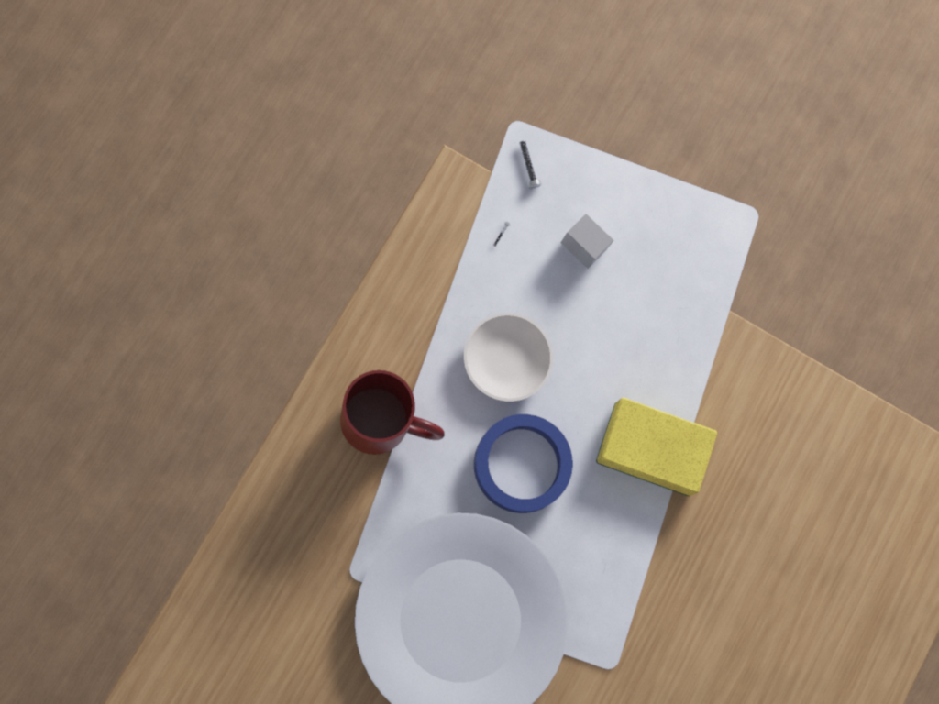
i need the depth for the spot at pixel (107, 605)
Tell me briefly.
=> That's 2.40 m.
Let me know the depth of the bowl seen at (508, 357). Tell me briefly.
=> Around 1.62 m.
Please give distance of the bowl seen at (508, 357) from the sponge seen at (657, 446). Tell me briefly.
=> It's about 0.18 m.
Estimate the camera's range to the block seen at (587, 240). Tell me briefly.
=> Depth: 1.62 m.
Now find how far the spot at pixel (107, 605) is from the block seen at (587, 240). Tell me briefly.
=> About 1.16 m apart.
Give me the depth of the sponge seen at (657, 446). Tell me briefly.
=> The depth is 1.59 m.
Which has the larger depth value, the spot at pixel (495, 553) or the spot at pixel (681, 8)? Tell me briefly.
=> It's the spot at pixel (681, 8).
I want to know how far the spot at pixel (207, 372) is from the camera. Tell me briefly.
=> Maybe 2.49 m.
